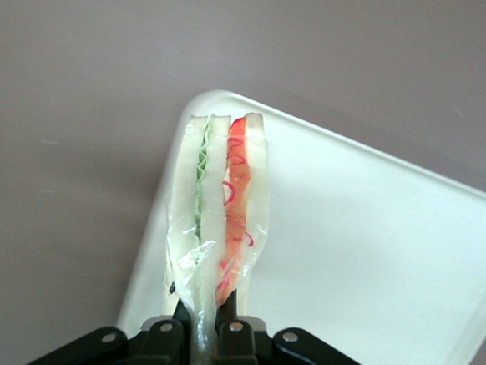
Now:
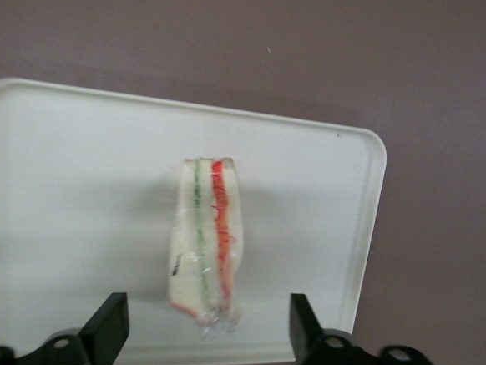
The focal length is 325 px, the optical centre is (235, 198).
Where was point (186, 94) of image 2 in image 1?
[375, 141]
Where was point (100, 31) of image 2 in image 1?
[321, 66]
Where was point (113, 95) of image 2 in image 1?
[314, 128]
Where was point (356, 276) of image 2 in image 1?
[467, 347]
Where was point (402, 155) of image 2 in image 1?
out of view
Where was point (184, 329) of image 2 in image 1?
hidden
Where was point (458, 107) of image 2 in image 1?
out of view
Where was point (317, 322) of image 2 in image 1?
on the gripper
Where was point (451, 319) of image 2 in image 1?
out of view
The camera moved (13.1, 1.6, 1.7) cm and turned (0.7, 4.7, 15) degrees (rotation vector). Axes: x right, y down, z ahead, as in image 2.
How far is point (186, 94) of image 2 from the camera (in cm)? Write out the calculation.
Match in image 1: (375, 141)
Lens distortion: small
With the camera's turn undone = (375, 141) rotated by (-0.7, -4.7, -15) degrees = (326, 117)
Shift in x = 326 - 186 = 140 px
Pixels from centre = 326 - 235 = 91 px
Depth = (focal length * move right - pixels from centre * move ahead) / shift = (325 * 13.1 - 91 * 1.7) / 140 = (4257.5 - 154.7) / 140 = 4102.8 / 140 = 29.3 cm
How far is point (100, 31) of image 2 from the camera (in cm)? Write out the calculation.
Match in image 1: (321, 66)
Lens distortion: small
With the camera's turn undone = (321, 66) rotated by (-0.7, -4.7, -15) degrees = (257, 58)
Shift in x = 257 - 100 = 157 px
Pixels from centre = 257 - 235 = 22 px
Depth = (focal length * move right - pixels from centre * move ahead) / shift = (325 * 13.1 - 22 * 1.7) / 157 = (4257.5 - 37.4) / 157 = 4220.1 / 157 = 26.9 cm
